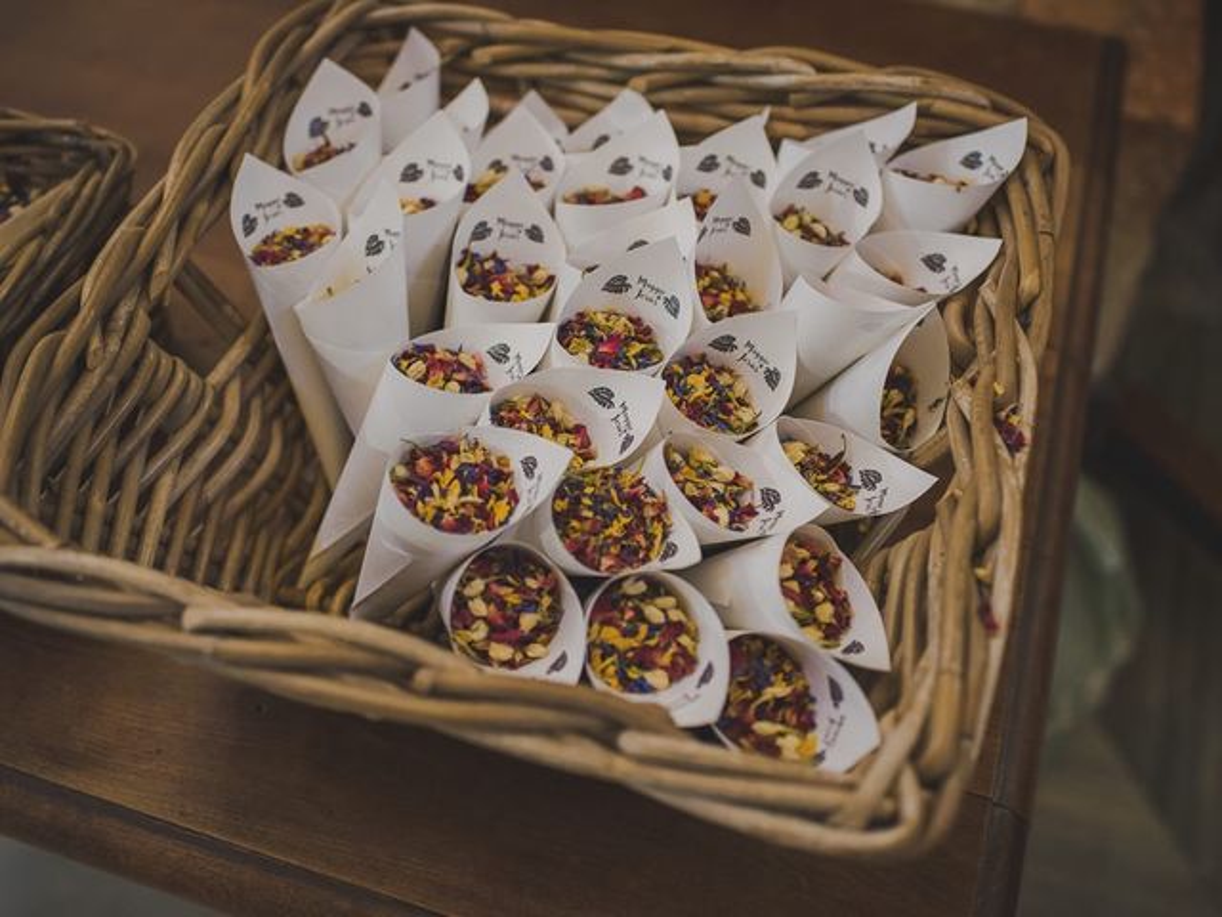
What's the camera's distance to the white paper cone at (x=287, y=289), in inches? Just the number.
32.0
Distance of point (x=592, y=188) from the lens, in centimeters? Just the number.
88.4
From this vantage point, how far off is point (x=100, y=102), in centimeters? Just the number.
107.0
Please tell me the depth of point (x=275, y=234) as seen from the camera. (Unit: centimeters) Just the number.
84.0
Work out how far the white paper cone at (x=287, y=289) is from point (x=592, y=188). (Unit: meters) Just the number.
0.166
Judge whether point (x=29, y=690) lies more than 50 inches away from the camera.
No.
